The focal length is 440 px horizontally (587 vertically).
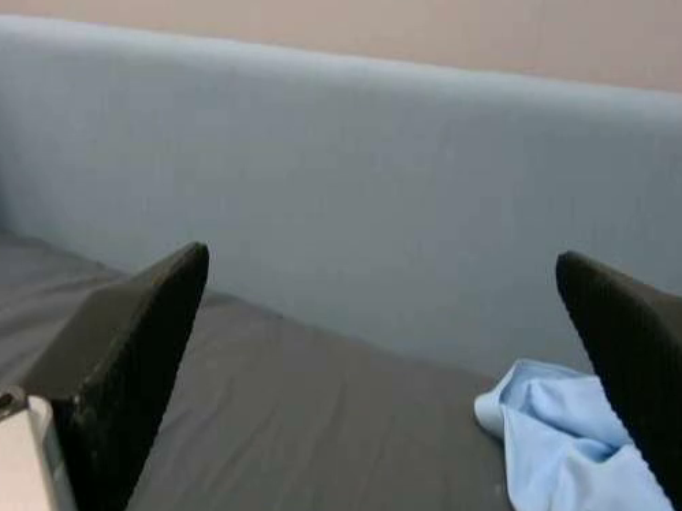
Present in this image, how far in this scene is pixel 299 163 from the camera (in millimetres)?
704

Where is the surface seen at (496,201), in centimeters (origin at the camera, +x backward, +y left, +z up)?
(-63.3, -22.4, 5.7)

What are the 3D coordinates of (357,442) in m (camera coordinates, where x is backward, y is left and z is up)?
(-0.489, -0.019, -0.156)

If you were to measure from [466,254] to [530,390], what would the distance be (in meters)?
0.17

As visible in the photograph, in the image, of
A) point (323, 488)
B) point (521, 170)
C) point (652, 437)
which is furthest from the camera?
point (521, 170)

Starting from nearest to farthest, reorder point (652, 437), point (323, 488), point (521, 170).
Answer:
point (652, 437) → point (323, 488) → point (521, 170)

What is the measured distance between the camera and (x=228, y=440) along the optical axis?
1.559ft

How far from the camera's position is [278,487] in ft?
1.41

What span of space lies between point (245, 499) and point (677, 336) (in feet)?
1.32

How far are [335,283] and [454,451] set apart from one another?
287 millimetres

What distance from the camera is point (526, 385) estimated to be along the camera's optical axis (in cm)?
54.7

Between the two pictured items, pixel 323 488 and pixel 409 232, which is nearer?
pixel 323 488

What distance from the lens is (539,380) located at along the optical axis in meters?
0.55

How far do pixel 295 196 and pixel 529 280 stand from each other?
360 mm

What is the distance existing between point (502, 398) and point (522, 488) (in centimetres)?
11.7

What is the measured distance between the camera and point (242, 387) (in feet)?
1.82

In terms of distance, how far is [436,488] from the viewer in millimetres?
438

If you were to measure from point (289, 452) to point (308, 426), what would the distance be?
0.04m

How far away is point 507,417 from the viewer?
48.0cm

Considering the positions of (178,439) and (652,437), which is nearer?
(652,437)

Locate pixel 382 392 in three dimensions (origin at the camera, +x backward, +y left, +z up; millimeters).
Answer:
(-573, -54, -134)

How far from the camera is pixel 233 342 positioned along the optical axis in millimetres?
641
